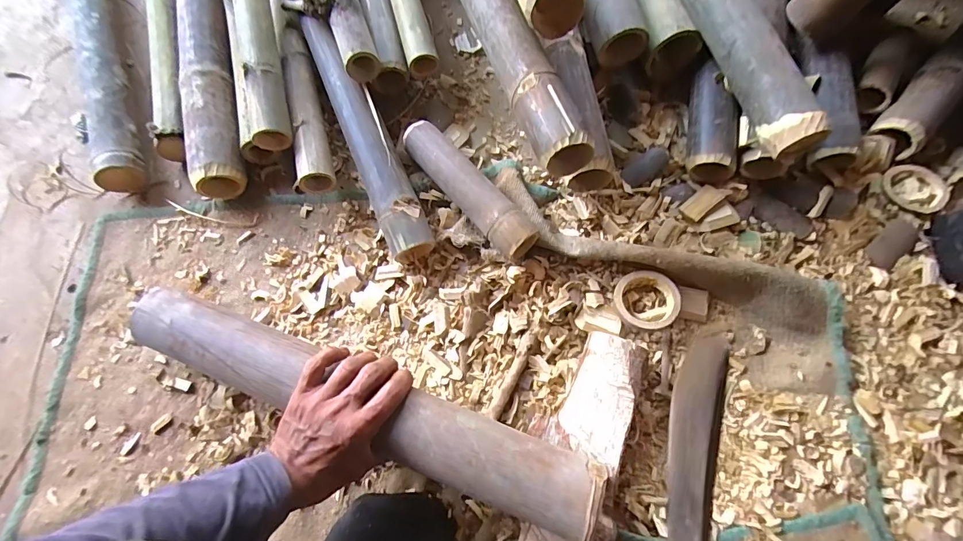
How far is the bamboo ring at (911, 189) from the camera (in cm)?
55.1
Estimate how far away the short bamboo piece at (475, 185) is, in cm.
55.6
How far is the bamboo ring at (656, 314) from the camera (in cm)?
51.8
